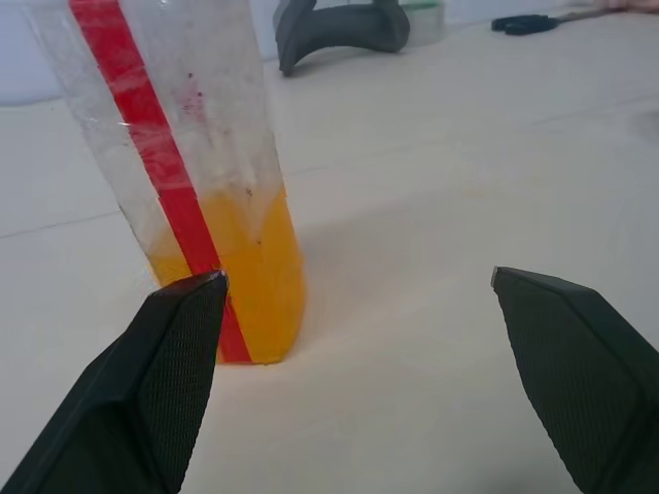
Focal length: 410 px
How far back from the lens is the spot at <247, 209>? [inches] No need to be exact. 5 in
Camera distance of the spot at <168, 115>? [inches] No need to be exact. 4 in
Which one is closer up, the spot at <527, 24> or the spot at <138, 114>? the spot at <138, 114>
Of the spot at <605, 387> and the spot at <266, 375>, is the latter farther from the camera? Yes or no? yes
